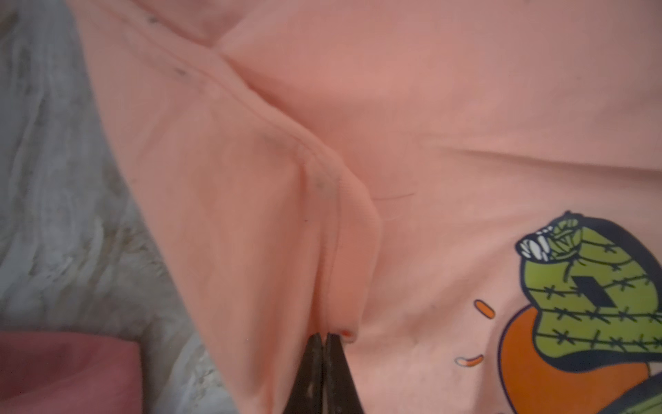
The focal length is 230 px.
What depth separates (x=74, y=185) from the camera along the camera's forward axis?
0.375 ft

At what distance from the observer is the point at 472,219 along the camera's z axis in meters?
0.100

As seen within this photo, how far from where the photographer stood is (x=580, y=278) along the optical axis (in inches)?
3.83

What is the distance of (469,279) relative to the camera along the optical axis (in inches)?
3.93

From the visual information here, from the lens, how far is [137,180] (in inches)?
4.38

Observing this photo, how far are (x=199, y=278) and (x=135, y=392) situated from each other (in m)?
0.051

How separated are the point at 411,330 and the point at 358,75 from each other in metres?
0.105

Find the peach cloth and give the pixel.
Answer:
(340, 215)

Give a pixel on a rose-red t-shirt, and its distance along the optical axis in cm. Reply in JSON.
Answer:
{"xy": [53, 369], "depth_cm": 9.7}

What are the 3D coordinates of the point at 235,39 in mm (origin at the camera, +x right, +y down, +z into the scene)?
(-40, -72, 101)

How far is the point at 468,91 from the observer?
0.320ft

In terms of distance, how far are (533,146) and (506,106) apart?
19 millimetres

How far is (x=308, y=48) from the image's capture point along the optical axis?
9.9 cm

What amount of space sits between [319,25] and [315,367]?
12.3 cm

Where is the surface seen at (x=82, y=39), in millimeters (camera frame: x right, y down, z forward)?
(-115, -78, 110)

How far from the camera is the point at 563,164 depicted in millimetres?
96
